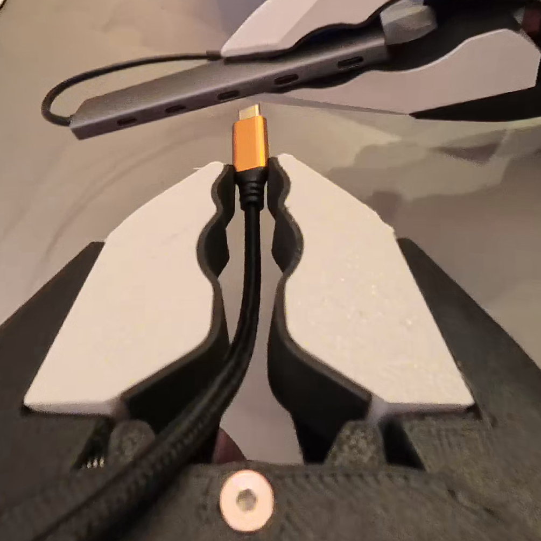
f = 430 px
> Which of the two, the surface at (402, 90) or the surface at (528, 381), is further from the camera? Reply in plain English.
The surface at (402, 90), it's more distant.
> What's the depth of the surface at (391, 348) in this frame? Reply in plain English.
The surface at (391, 348) sits about 7.5 centimeters away.
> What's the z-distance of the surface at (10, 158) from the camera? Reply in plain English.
It's 27.9 centimeters away.
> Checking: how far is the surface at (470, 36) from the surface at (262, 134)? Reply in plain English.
It's about 7.2 centimeters.
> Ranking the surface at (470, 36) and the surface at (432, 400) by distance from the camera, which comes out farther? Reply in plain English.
That's the surface at (470, 36).
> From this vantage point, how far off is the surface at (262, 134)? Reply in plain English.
Roughly 13.2 centimeters from the viewpoint.
